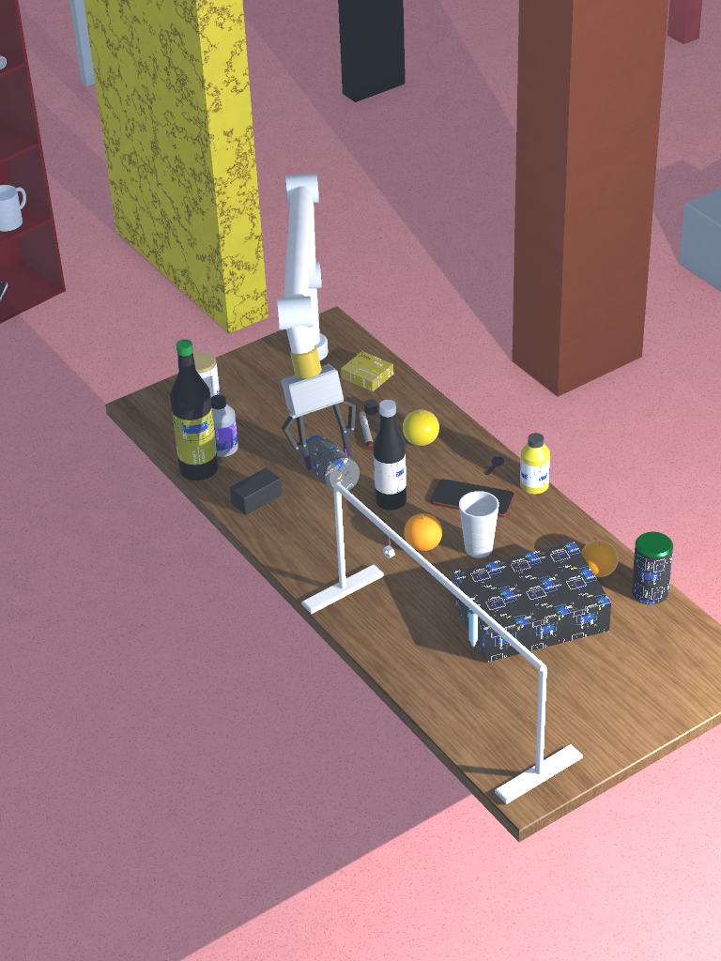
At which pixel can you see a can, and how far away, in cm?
(651,568), 335.4 cm

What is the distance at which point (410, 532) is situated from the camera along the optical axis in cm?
350.9

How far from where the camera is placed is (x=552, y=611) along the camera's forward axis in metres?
3.311

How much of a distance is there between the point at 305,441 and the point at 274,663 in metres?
0.946

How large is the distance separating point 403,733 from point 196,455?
2.770 feet

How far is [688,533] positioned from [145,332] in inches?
64.26

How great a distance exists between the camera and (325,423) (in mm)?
3841

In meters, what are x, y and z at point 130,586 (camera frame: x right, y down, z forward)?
(-0.540, 0.248, 4.505)

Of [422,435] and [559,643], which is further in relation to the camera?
[422,435]

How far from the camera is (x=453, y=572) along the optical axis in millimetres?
3394

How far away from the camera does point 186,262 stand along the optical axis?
17.407 feet

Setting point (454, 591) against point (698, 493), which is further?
point (698, 493)

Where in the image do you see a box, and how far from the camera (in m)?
(534, 600), 3.334 m

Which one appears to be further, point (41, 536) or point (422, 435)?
point (41, 536)

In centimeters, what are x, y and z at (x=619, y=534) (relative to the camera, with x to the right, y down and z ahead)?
(61.8, 12.9, 458.1)

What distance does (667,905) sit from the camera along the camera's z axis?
12.327 feet

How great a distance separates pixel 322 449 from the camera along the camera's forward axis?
3.512 m

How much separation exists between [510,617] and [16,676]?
144.4 cm

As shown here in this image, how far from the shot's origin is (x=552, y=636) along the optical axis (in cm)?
333.1
